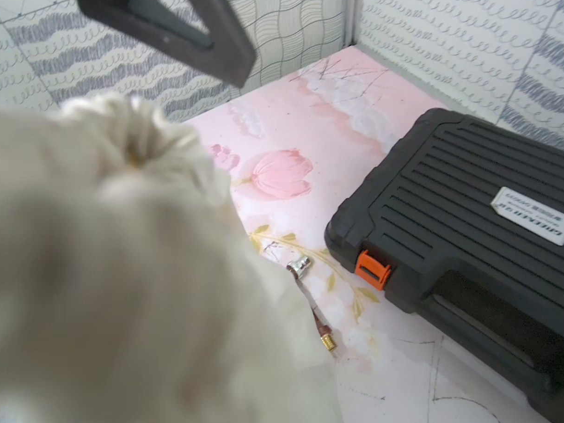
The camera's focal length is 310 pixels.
Between pixel column 466, row 242 and pixel column 524, row 69, which is at greater depth? Tell me briefly. Answer: It's pixel column 524, row 69.
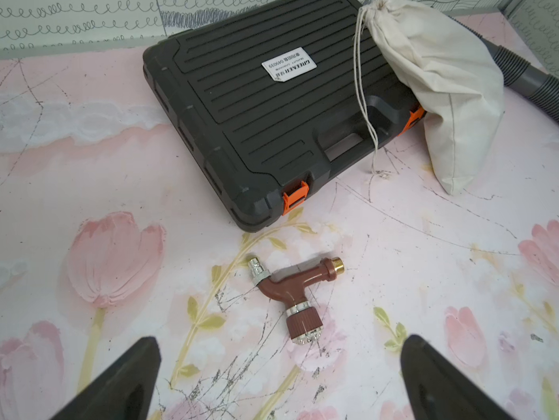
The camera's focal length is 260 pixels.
Between pixel column 268, row 195 and pixel column 185, row 167, which is at greater depth? Tell me briefly. Answer: It's pixel column 185, row 167.
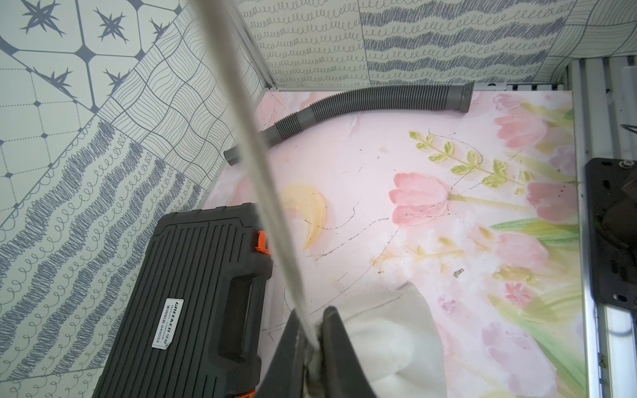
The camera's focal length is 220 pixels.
Between pixel column 475, row 309 and pixel column 429, row 70, which is at greater depth? Tell me briefly. Answer: It's pixel column 429, row 70.
